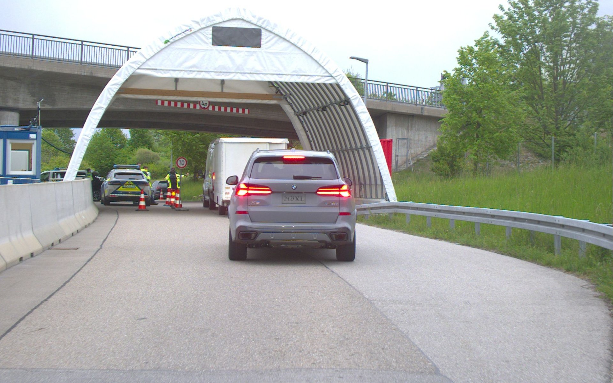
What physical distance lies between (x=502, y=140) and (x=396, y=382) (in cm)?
3822

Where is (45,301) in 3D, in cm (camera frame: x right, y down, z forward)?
(-286, 125, 1206)

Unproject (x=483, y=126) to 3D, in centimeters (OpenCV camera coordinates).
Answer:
(767, -258, 4686)

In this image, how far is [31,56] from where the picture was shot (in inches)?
2077

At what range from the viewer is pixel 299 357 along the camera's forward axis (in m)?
8.75

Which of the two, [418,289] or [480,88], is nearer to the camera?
[418,289]

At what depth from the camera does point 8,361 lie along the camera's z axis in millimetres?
8504

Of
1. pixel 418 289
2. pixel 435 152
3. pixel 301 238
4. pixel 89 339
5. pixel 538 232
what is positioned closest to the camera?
pixel 89 339

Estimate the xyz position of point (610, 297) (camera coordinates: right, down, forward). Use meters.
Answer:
(3.61, 1.29, 12.91)

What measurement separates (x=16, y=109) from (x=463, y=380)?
46.3 m

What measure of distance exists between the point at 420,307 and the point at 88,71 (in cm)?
4196

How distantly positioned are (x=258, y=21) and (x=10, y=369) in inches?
1104

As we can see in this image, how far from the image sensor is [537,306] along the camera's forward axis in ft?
39.4

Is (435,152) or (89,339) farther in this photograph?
(435,152)

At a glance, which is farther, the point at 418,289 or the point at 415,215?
the point at 415,215

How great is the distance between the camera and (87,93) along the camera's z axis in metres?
54.0

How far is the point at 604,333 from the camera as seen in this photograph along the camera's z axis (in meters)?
10.1

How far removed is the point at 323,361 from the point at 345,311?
2889mm

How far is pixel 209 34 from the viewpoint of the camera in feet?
115

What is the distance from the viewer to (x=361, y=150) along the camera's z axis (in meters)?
39.5

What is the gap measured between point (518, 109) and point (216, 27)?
17120mm

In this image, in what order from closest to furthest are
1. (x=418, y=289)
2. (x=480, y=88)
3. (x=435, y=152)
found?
1. (x=418, y=289)
2. (x=480, y=88)
3. (x=435, y=152)

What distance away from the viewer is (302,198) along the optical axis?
16.0 m
